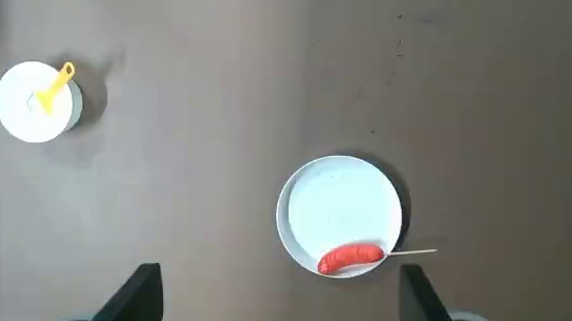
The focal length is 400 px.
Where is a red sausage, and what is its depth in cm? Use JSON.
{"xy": [349, 255], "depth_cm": 58.7}
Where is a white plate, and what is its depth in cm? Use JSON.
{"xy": [337, 201], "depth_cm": 60.4}
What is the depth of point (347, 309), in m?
0.62
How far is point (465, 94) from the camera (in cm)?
58.5
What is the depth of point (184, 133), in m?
0.62
